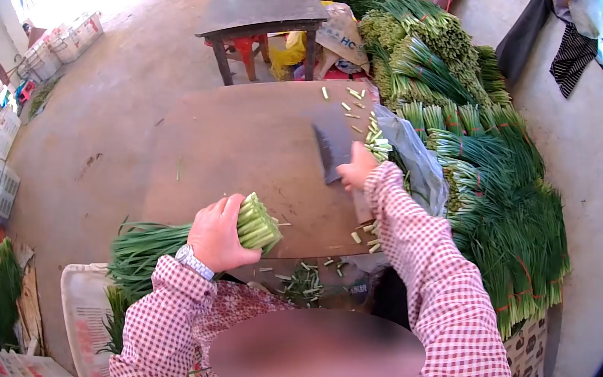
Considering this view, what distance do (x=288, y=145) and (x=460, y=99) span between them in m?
0.921

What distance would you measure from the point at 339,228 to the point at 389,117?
0.490 meters

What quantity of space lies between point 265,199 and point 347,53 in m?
1.028

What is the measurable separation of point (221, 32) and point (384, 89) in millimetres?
773

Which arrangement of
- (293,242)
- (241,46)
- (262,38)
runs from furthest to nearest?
(262,38) > (241,46) > (293,242)

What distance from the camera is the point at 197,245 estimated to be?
30.4 centimetres

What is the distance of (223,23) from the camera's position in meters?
0.738

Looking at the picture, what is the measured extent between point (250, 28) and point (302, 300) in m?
1.061

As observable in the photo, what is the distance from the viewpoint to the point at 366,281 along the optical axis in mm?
789

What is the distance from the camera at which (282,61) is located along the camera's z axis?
113.9 cm

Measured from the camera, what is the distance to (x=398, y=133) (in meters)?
0.737

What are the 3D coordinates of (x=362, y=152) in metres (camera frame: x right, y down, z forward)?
(0.118, -0.068, 0.436)

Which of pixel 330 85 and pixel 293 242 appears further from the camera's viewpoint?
pixel 330 85

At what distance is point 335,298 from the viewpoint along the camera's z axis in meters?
0.768

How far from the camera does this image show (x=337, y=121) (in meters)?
0.562

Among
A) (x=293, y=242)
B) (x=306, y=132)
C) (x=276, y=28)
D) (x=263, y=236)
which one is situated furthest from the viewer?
(x=276, y=28)

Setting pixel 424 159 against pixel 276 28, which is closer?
pixel 424 159

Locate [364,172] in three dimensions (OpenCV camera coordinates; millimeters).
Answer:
(113, -28, 414)

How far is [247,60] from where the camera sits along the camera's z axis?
3.391 feet

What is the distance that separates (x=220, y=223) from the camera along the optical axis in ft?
1.054

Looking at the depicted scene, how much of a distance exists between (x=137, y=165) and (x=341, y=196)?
971 millimetres

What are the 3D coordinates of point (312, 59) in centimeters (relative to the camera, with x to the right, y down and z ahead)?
(5.5, -61.4, 100.2)
